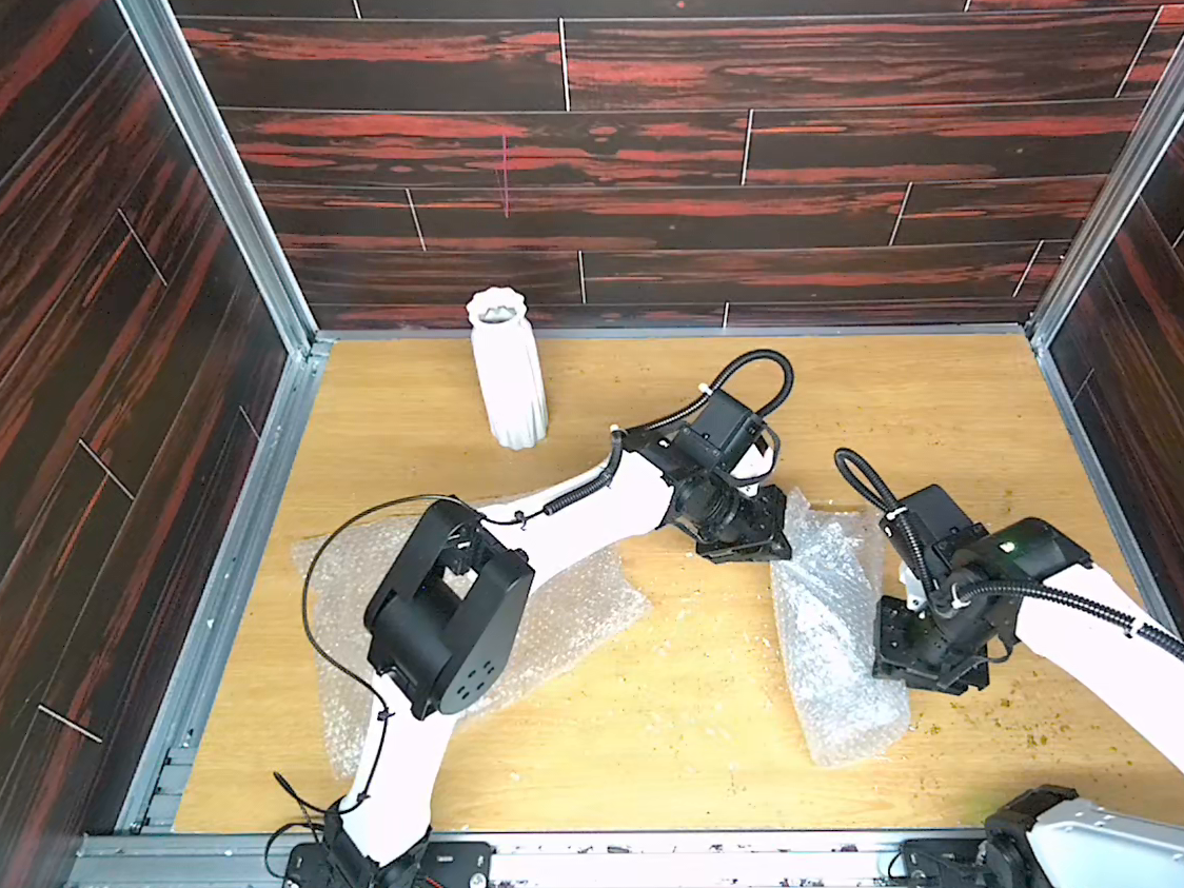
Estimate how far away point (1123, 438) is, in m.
1.057
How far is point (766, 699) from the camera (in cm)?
86.6
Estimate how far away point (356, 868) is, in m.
0.640
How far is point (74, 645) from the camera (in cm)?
75.9
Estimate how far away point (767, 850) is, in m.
0.782
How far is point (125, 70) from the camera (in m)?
0.847
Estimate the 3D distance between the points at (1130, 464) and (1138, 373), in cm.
12.3
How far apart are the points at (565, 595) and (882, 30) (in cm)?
74.4
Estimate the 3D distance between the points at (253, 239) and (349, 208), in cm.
15.0
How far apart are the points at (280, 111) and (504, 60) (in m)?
0.299
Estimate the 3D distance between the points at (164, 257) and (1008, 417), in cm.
113.5
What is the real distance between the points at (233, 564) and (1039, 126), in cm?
119.5
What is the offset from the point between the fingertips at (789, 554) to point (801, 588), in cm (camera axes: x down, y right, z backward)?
2.7, 0.3, 4.7
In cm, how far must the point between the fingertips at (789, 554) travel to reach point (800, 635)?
9.5
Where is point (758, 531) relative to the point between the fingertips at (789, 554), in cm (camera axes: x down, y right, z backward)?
-4.0, -4.8, 8.4
